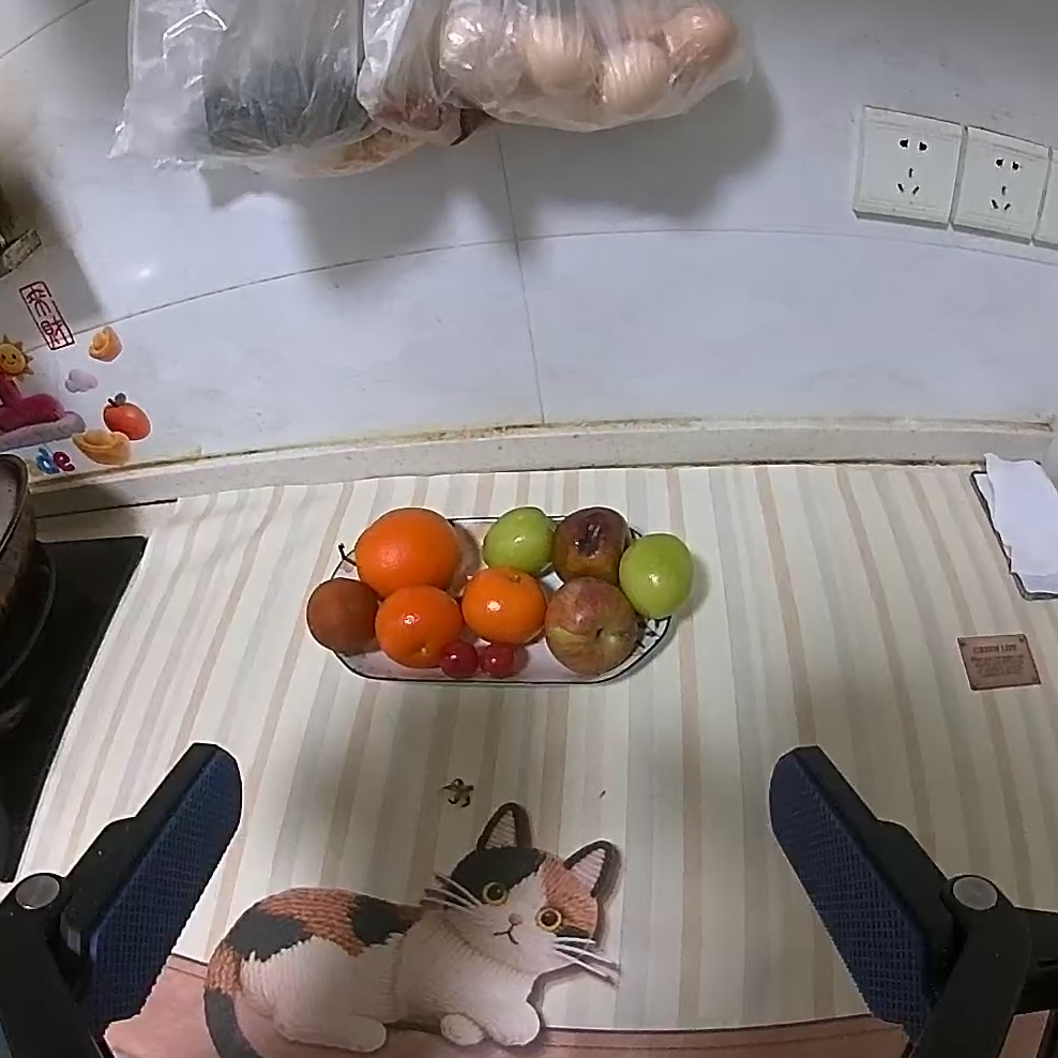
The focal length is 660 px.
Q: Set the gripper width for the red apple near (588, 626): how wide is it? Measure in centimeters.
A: 6.6 centimeters
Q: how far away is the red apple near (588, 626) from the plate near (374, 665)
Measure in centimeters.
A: 16.9 centimeters
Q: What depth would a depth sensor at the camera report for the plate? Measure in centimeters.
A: 49.3 centimeters
